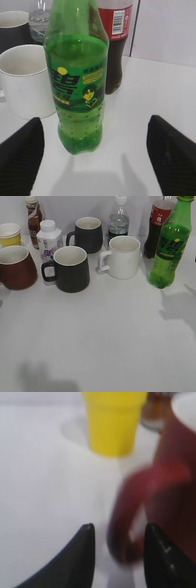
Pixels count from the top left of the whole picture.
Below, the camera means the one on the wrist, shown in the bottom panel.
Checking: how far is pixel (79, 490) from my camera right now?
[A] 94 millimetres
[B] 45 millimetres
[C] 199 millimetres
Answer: [C] 199 millimetres
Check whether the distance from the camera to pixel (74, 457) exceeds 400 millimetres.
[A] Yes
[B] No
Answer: [B] No
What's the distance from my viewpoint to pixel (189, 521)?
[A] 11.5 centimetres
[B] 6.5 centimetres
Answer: [A] 11.5 centimetres
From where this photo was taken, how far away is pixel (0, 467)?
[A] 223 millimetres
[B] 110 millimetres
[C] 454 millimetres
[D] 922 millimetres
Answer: [A] 223 millimetres
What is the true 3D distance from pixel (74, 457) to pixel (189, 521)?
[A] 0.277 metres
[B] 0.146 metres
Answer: [B] 0.146 metres
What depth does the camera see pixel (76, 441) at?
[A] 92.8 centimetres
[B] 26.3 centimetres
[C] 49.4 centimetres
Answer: [B] 26.3 centimetres
